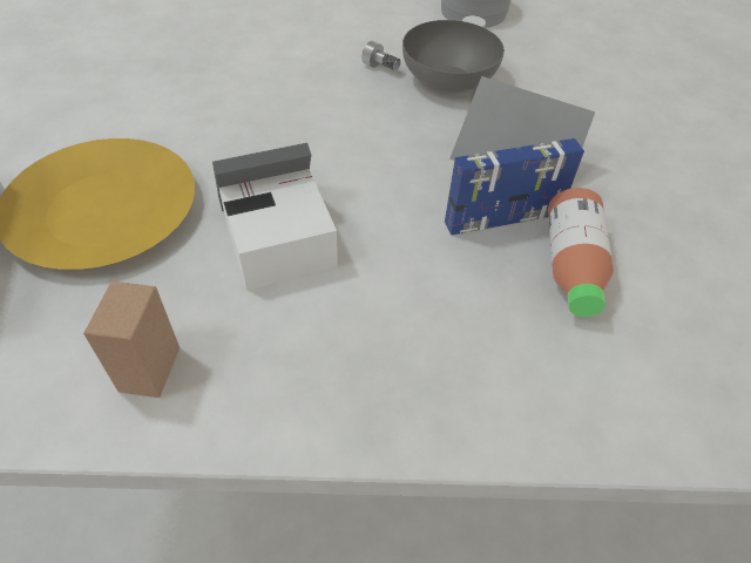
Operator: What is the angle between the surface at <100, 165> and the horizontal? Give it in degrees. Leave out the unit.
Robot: 23
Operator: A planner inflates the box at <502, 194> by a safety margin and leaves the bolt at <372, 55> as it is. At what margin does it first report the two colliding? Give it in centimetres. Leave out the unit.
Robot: 26.4
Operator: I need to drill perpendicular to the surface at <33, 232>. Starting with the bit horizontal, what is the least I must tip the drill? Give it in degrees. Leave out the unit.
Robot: 69
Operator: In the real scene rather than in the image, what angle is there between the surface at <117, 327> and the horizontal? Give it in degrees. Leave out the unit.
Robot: 0
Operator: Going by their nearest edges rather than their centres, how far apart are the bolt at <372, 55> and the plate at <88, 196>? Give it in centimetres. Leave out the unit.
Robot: 28.4
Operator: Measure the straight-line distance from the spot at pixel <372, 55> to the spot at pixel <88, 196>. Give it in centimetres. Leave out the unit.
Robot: 38.8
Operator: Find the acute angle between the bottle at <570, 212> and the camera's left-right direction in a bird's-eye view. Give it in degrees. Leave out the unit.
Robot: 83
